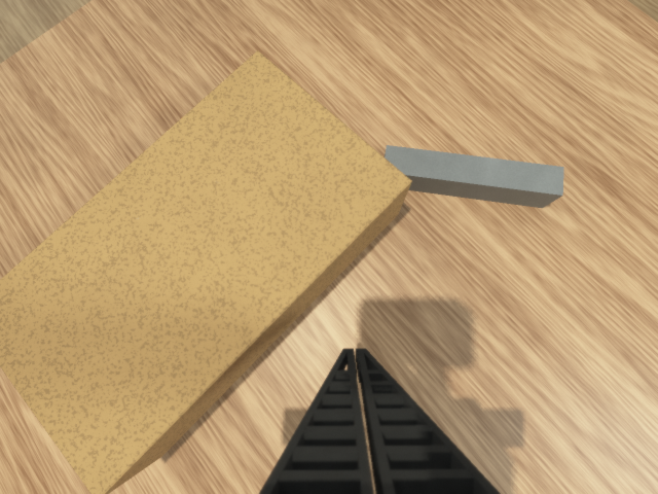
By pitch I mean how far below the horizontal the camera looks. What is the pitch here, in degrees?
~77 deg

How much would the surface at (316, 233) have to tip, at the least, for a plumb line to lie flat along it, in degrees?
~90 deg

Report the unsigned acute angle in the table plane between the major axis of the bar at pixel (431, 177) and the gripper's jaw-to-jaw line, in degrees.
~10 deg

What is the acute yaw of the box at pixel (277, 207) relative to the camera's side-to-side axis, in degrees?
~45 deg

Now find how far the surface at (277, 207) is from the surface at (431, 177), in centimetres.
~9.1 cm

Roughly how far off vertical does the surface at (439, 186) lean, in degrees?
~0 deg

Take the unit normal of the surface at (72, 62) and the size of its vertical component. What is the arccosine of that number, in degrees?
~0 deg

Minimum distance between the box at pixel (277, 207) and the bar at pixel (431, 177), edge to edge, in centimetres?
~0.6 cm

